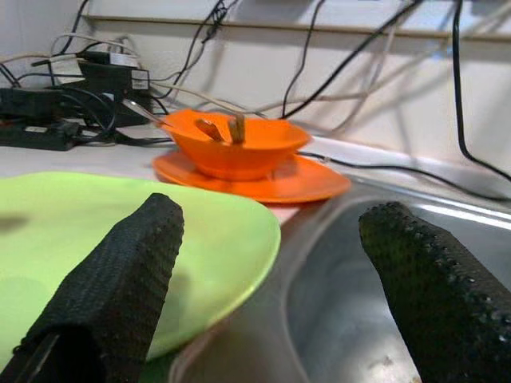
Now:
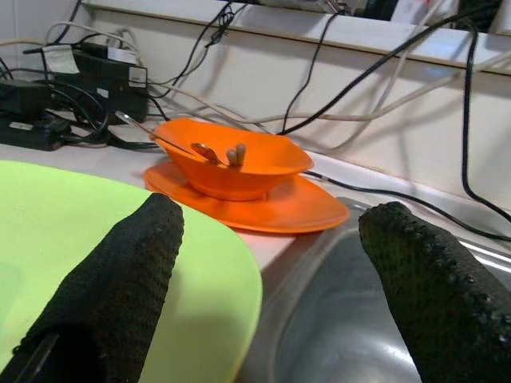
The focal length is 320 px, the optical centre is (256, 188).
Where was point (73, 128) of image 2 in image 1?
[83, 131]
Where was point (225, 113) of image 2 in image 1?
[226, 106]
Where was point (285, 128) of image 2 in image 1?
[284, 112]
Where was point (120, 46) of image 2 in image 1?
[122, 52]
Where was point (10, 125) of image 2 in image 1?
[26, 129]
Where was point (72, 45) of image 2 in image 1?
[76, 54]
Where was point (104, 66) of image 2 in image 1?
[107, 71]
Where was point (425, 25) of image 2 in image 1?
[411, 1]
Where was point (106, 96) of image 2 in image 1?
[112, 98]
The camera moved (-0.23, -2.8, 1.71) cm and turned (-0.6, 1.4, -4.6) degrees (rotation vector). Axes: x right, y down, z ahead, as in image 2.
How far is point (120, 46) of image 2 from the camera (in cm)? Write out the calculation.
In image 1: (122, 52)
Lens distortion: small
Corrected for the turn = (122, 52) rotated by (0.6, -1.4, 4.6) degrees = (124, 36)
Disparity in y = 36 - 46 = -10 px
Pixels from centre = 36 - 188 = -152 px
Depth = (focal length × move down - pixels from centre × move ahead) / disparity = (320 × (-2.8) - (-152) × 1.71) / (-10) = (-896 - (-259.92)) / (-10) = -636.08 / (-10) = 63.6 cm
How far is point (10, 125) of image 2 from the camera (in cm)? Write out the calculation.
In image 1: (26, 129)
Lens distortion: small
Corrected for the turn = (26, 129) rotated by (0.6, -1.4, 4.6) degrees = (19, 105)
Disparity in y = 105 - 125 = -20 px
Pixels from centre = 105 - 188 = -83 px
Depth = (focal length × move down - pixels from centre × move ahead) / disparity = (320 × (-2.8) - (-83) × 1.71) / (-20) = (-896 - (-141.93)) / (-20) = -754.07 / (-20) = 37.7 cm
